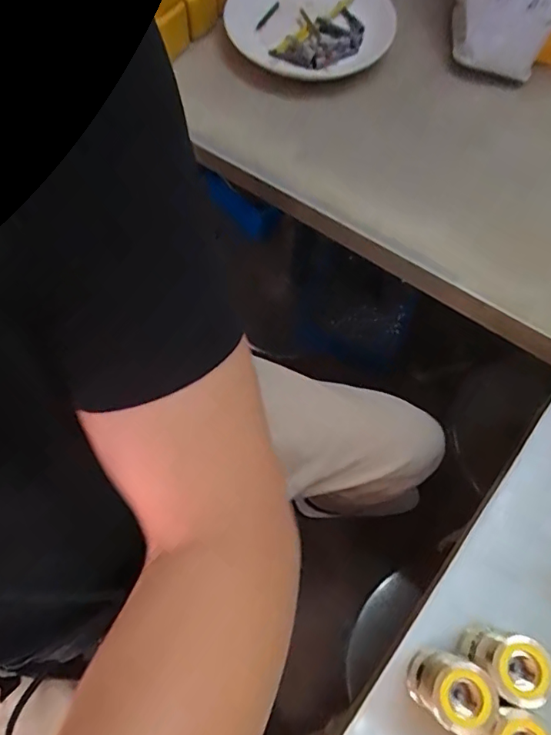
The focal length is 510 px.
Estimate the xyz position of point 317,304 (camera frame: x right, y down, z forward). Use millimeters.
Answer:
(113, -168, 1383)

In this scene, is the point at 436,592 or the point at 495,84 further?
the point at 495,84

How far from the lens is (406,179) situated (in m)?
0.804

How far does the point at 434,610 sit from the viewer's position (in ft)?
1.393

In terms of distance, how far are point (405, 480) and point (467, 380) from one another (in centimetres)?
58.6

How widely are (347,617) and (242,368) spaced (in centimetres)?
96.1

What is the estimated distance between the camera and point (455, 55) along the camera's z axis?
60.7 cm

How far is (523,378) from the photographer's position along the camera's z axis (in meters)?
1.095

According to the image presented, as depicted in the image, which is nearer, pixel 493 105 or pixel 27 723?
pixel 27 723

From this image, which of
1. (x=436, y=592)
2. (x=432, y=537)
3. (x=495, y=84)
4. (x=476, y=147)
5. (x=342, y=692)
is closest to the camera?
(x=436, y=592)

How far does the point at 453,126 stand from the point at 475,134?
0.031 m

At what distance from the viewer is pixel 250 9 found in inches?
24.94

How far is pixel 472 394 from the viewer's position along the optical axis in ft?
3.924

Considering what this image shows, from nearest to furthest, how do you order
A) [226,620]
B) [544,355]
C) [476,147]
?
[226,620], [544,355], [476,147]

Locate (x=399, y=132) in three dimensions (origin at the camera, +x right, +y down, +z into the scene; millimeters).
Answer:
(184, -348, 760)

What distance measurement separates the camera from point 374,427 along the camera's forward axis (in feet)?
1.932

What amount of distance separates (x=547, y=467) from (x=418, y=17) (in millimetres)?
584

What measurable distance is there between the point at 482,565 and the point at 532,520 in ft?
0.196

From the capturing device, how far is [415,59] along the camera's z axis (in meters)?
0.675

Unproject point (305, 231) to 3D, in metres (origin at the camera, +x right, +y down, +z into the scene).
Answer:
(0.080, -0.358, 1.357)

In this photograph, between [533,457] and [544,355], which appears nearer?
[533,457]

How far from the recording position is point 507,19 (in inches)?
21.68

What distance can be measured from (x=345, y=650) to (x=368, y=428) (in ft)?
2.105
